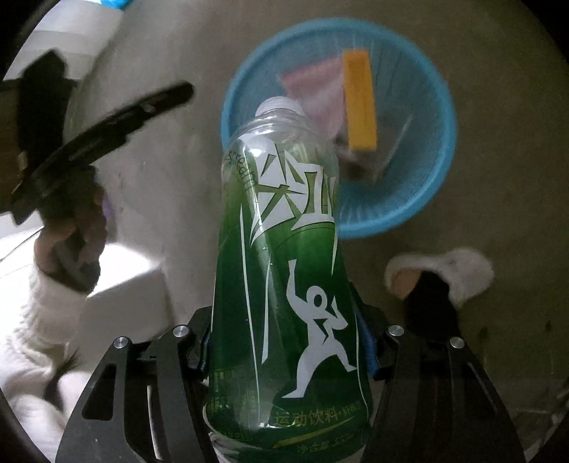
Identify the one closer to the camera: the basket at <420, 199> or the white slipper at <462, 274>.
basket
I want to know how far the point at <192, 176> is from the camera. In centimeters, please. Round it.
46
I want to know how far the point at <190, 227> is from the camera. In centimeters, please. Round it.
50
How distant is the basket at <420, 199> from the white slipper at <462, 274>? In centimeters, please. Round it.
24
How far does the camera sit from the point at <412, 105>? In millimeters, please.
166
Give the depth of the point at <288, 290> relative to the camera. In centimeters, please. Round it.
7
